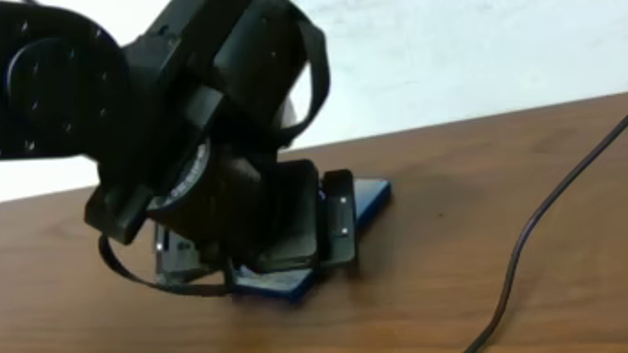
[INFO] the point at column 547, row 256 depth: 0.362 m
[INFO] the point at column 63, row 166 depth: 0.776 m
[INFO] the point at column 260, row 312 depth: 0.419 m
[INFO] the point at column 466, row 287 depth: 0.364 m
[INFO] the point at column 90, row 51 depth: 0.236 m
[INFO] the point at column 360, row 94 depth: 0.617 m
